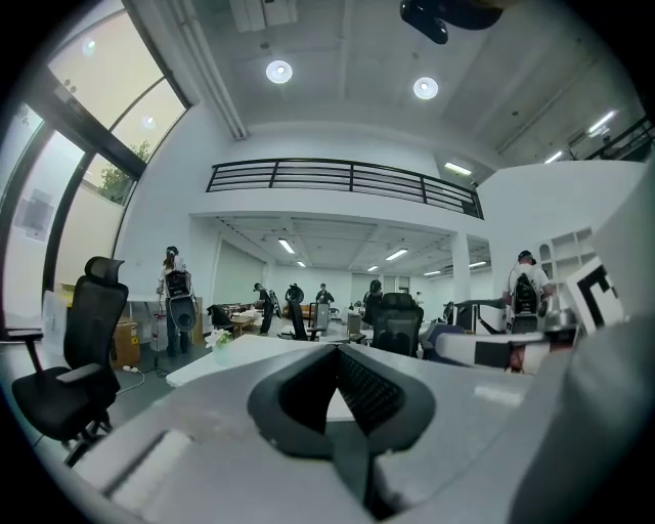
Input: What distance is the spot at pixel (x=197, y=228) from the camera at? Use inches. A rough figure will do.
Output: approximately 105 in
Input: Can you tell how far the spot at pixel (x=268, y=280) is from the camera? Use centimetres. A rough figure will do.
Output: approximately 548 cm
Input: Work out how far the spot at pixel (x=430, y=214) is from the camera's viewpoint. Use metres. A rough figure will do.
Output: approximately 2.43 m
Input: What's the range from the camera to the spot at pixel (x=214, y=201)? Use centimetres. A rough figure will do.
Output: approximately 240 cm
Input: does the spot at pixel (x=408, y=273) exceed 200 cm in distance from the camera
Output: yes
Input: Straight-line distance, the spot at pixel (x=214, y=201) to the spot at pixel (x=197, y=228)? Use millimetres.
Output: approximately 841 mm
